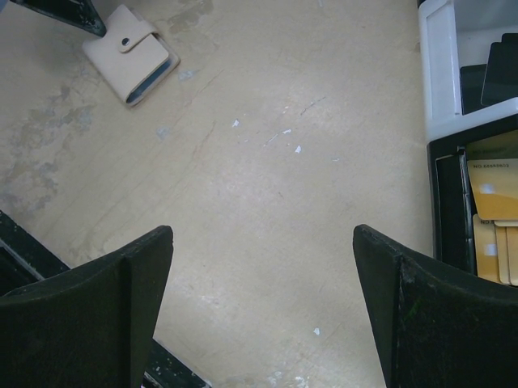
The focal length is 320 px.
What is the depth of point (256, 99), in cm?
32.5
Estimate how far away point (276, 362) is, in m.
0.28
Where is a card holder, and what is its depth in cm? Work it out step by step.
Pixel: (132, 56)
Opposite edges: (104, 77), (155, 28)
Apparent span = √((155 − 104)² + (77 − 28)²) = 71 px
Real span ≈ 7.9 cm
Depth = focal length × real span ÷ apparent span = 320 × 7.9 ÷ 71 = 35.6 cm
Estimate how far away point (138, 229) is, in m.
0.33
